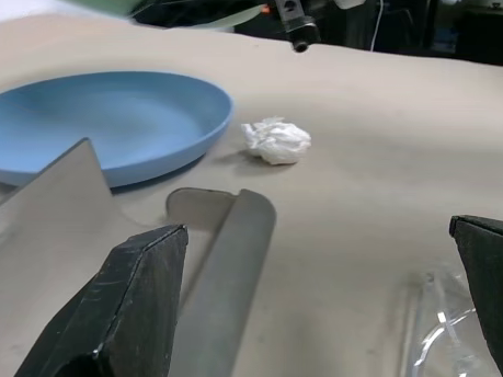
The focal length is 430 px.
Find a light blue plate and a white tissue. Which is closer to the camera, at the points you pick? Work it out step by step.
Light blue plate: at (148, 122), depth: about 34.7 cm
White tissue: at (274, 140), depth: about 30.0 cm
Compare the depths: 30.0 < 34.7
Answer: white tissue
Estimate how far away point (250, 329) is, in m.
0.18
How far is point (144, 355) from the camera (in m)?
0.07
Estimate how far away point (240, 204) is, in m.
0.23
